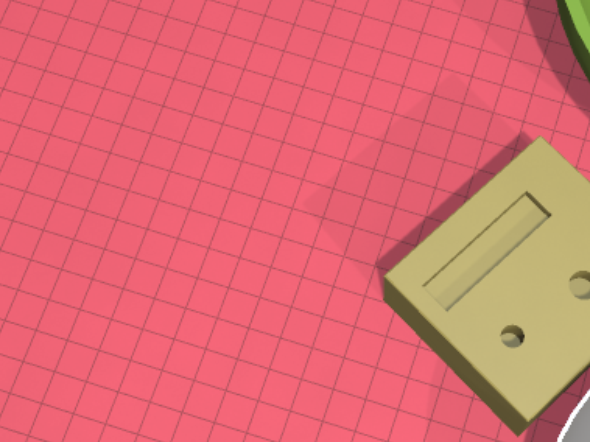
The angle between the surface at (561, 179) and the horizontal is 0 degrees.
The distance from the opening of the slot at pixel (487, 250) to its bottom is 4 millimetres.
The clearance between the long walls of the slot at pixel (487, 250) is 11 millimetres.
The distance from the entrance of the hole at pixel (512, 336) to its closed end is 10 millimetres.
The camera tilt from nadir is 20 degrees.
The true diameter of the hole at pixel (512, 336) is 7 millimetres.
